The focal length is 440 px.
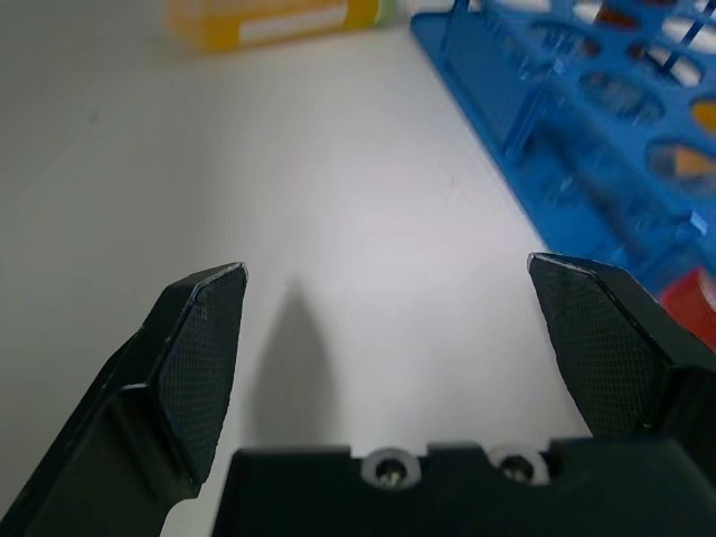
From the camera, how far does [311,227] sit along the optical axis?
0.141m

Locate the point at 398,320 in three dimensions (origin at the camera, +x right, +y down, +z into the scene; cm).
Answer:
(1.3, 1.5, 12.6)

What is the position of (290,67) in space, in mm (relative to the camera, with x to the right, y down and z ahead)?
(-27, -86, 189)

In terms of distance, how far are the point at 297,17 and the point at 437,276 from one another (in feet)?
0.497

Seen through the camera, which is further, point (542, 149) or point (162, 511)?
point (542, 149)

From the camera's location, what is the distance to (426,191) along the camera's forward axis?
15.6 cm

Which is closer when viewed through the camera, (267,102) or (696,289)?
(696,289)

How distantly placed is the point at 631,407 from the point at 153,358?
7.2 centimetres

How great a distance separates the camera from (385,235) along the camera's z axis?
0.468ft

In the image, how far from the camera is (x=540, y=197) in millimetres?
159

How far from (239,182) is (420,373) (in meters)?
0.085

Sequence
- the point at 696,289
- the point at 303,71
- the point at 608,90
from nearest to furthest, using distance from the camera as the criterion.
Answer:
1. the point at 696,289
2. the point at 608,90
3. the point at 303,71

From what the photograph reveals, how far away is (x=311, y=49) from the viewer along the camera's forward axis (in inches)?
7.84

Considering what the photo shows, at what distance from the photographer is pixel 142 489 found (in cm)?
6.3

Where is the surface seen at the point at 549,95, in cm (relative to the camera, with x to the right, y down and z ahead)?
(6.6, -5.8, 14.7)

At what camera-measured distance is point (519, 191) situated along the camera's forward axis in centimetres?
16.0

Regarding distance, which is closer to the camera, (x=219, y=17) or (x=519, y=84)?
(x=519, y=84)

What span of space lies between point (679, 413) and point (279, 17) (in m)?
0.215

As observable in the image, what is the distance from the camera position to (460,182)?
0.160m

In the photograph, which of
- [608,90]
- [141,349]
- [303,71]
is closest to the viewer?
[141,349]

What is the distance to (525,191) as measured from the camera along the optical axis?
160 millimetres

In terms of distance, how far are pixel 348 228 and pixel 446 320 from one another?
0.140 feet

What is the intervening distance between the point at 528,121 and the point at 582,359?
0.350ft
